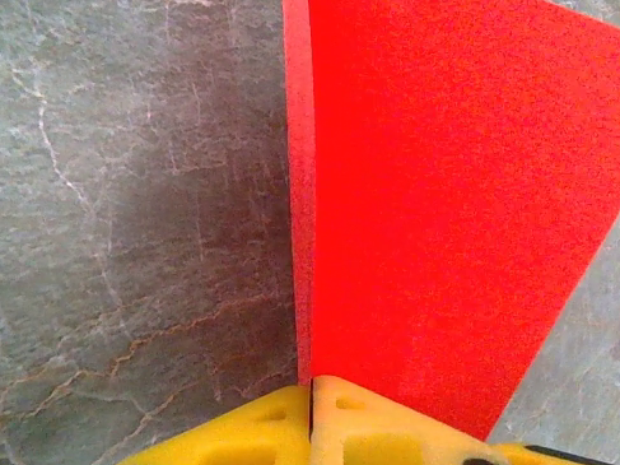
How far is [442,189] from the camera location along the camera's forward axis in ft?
0.462

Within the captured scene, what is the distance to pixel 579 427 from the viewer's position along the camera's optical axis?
28.2 centimetres

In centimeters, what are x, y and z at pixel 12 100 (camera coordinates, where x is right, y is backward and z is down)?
(-5.0, -8.3, -2.2)

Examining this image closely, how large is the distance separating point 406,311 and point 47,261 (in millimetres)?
93

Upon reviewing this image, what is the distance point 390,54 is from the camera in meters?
0.128

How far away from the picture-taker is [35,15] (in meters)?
0.084

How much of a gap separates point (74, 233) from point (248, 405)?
45 mm

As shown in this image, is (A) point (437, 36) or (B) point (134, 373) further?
(A) point (437, 36)

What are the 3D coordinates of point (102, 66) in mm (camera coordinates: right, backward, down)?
(-38, -92, -31)

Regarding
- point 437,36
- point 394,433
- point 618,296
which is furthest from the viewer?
point 618,296

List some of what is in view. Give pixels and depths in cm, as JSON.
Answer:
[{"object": "paper plane", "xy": [450, 194], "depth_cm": 14.2}]

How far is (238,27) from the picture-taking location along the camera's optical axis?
0.362 ft

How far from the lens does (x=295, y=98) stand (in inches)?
4.78

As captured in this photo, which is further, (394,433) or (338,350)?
(338,350)

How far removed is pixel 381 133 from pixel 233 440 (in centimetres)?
8.6

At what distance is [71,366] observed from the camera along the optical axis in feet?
0.307

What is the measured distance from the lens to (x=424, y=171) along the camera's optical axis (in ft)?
0.451

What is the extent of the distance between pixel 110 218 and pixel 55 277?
1.4 cm
